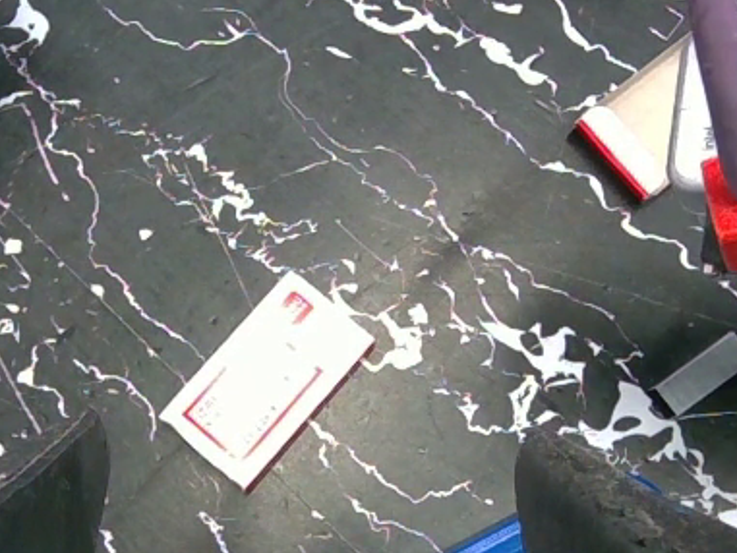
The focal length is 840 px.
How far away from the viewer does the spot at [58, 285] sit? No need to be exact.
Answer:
around 0.30 metres
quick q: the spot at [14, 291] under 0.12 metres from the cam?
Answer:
nope
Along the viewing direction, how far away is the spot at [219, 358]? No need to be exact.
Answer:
around 0.28 metres
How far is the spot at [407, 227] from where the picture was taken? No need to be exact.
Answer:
around 0.31 metres
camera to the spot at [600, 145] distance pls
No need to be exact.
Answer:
around 0.32 metres
